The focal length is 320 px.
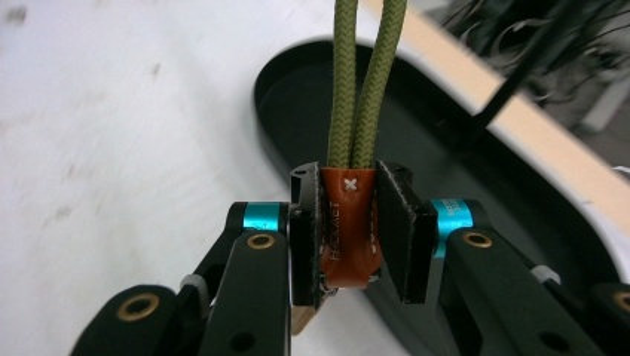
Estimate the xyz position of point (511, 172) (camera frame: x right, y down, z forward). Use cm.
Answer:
(15.2, -0.4, 24.8)

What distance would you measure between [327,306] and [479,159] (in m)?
0.172

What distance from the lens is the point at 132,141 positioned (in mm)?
245

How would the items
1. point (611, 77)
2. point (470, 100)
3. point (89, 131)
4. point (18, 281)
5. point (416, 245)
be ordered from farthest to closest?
point (611, 77)
point (470, 100)
point (89, 131)
point (18, 281)
point (416, 245)

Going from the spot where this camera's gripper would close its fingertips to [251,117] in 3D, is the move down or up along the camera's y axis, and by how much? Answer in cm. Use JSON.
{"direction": "up", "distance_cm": 5.6}

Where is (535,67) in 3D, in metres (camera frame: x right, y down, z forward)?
(0.128, -0.064, 0.185)

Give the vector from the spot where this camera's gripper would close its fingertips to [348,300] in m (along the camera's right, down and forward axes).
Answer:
(0.012, 0.069, 0.085)

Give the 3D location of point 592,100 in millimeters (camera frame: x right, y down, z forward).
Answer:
(1223, -342, 1413)

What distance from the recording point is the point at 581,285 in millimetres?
213

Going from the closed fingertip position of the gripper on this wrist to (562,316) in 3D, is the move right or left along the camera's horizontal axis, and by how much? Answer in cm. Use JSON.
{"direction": "right", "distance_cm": 2.8}

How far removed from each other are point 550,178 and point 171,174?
10.64 inches

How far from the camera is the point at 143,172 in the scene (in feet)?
0.759

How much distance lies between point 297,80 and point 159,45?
140 millimetres

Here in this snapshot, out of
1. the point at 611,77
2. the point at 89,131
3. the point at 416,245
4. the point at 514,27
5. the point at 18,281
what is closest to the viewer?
the point at 416,245

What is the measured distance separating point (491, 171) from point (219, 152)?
0.216m

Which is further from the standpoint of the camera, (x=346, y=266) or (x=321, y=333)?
(x=321, y=333)

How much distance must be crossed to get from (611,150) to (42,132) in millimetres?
1760

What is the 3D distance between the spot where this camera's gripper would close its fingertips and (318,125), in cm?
16.7

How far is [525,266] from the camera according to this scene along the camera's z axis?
5.8cm

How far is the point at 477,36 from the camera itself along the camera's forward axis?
138.9 cm

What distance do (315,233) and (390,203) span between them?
21mm

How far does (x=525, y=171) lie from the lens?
239mm

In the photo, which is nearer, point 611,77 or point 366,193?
point 366,193

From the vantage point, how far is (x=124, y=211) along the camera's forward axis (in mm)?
214

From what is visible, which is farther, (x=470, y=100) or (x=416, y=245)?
(x=470, y=100)

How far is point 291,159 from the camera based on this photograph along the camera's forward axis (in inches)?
9.80

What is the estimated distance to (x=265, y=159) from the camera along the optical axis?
248 mm
